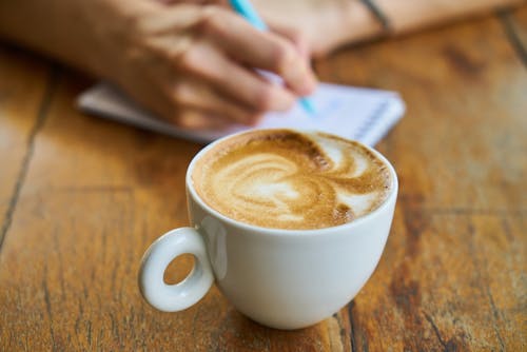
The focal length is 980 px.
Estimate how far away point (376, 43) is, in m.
0.799
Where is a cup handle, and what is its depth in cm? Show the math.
Pixel: (162, 260)
Opposite edges: (161, 310), (190, 228)
Apparent size = √((190 - 161)² + (310 - 228)²) = 87 px
Real size ≈ 3.8 cm
Depth = focal length × real size / apparent size = 980 × 3.8 / 87 = 42.8 cm
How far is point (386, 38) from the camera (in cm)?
80.9
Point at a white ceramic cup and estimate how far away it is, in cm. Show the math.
Pixel: (268, 261)
Opposite edges: (141, 268), (379, 257)
Apparent size = √((379 - 141)² + (268 - 257)²) = 238 px
Real size ≈ 10.2 cm
Depth = focal length × real size / apparent size = 980 × 10.2 / 238 = 42.0 cm
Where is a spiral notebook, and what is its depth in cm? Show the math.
Pixel: (327, 118)
Opposite edges: (80, 105), (403, 112)
Apparent size = √((403 - 80)² + (112 - 105)²) = 323 px
Real size ≈ 21.4 cm
Depth = focal length × real size / apparent size = 980 × 21.4 / 323 = 64.9 cm
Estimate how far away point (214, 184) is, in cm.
44.1
